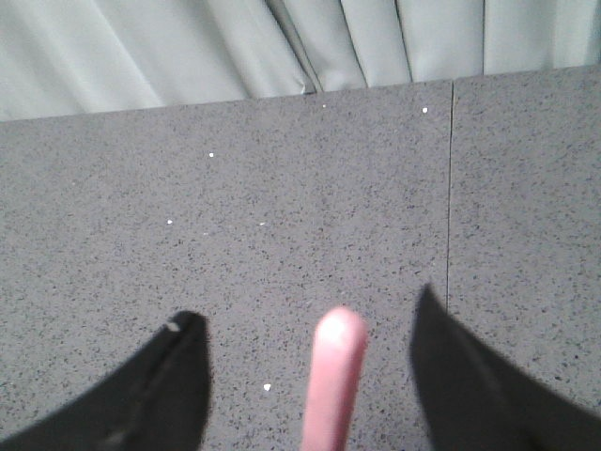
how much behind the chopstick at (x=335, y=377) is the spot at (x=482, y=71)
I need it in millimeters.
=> 393
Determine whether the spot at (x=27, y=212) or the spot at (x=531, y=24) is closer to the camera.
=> spot at (x=531, y=24)
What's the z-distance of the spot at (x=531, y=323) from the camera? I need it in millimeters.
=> 285
